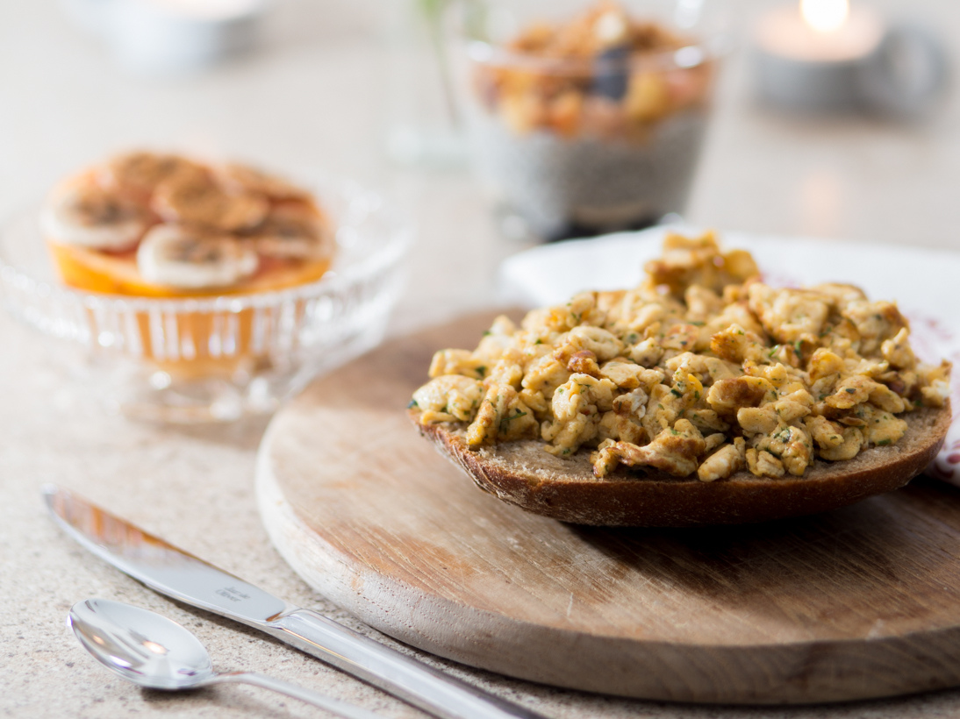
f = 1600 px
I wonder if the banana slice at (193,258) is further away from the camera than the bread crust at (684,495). Yes.
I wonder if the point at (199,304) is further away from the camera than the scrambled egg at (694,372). Yes.
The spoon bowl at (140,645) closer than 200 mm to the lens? No.
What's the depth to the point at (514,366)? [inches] 15.5 in.
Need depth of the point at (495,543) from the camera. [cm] 40.5 cm.
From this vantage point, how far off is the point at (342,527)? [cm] 41.4 cm.
